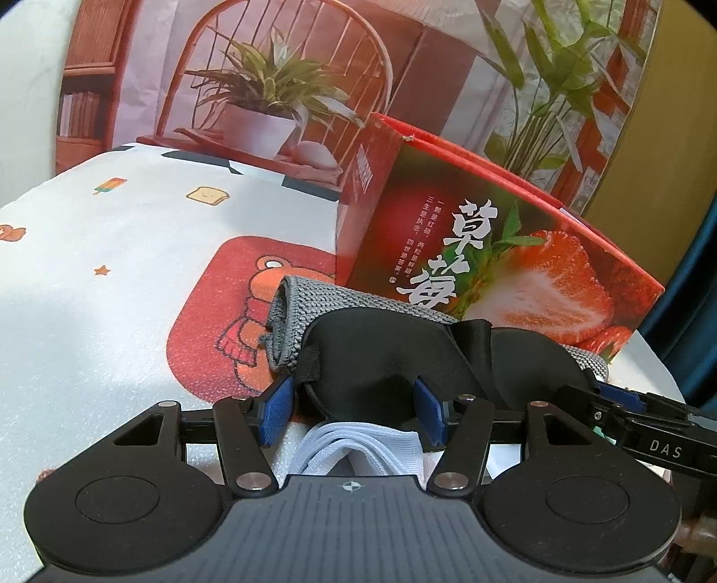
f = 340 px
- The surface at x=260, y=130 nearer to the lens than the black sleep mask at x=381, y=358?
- No.
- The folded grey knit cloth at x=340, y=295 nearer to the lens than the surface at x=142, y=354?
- No.
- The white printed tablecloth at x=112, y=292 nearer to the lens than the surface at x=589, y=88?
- Yes.
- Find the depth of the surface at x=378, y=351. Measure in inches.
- Depth: 6.1in.
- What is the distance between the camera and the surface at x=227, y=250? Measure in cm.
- About 24.3cm.
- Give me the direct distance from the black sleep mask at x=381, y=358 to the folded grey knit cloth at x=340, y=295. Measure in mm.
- I get 51mm.
